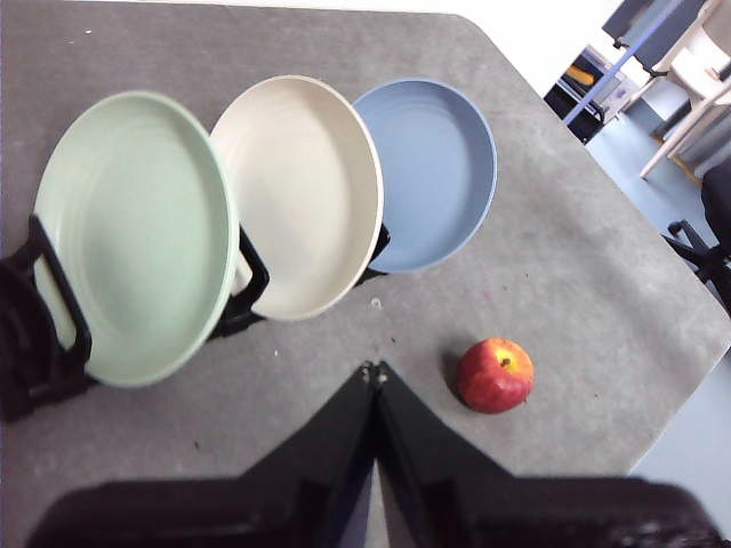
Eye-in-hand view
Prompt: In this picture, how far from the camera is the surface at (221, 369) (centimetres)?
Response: It's about 45.2 centimetres away.

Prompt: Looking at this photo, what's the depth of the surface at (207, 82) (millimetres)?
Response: 639 millimetres from the camera.

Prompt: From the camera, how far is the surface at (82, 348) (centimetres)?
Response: Estimated at 38.5 centimetres.

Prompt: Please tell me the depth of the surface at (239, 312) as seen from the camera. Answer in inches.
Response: I'd say 18.0 inches.

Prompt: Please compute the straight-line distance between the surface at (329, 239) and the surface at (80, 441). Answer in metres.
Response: Approximately 0.239 metres.

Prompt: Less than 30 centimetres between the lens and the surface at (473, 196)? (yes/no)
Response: no

